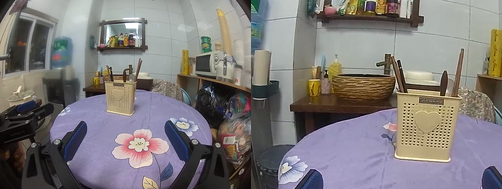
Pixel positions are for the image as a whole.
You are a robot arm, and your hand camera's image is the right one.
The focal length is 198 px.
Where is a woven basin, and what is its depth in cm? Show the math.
Position in the image: (363, 86)
Edge pixels: (363, 101), (363, 74)
Size in the image = 101 - 74 = 27 px
True size: about 14.5 cm
Distance from the camera = focal length * true size / size in the image = 198 * 14.5 / 27 = 106.3 cm
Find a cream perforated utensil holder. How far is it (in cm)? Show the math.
Position in the image: (426, 127)
Edge pixels: (397, 123), (455, 127)
Size in the image = sqrt((455 - 397)^2 + (127 - 123)^2) = 58 px
True size: about 12.9 cm
Distance from the camera = focal length * true size / size in the image = 198 * 12.9 / 58 = 44.0 cm
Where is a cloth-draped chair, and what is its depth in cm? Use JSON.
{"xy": [476, 106], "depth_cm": 108.8}
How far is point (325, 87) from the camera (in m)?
1.248
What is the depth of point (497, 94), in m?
1.545
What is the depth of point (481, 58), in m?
1.521
